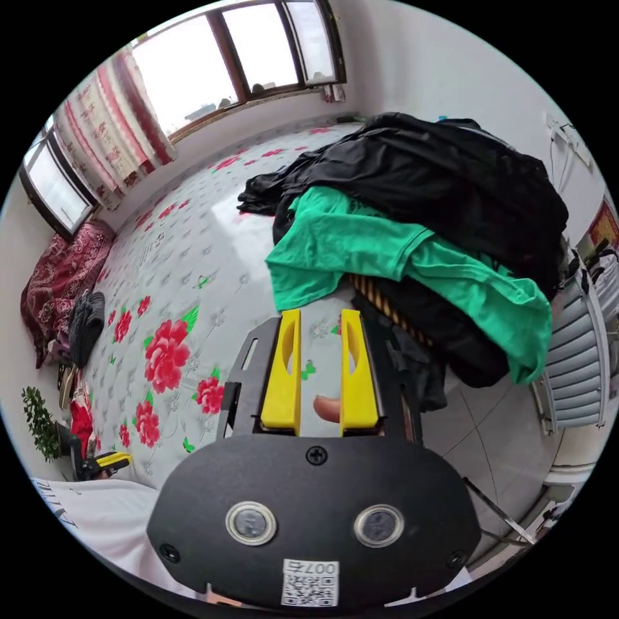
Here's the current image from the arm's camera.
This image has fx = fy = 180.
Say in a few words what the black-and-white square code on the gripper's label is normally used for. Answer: Being scanned to read information
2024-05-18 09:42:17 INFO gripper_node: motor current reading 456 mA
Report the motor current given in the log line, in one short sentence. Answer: The motor current is 456 mA.
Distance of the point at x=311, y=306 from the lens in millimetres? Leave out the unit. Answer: 346
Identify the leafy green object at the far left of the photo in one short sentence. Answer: It is a plant.
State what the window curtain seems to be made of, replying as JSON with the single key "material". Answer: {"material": "fabric"}
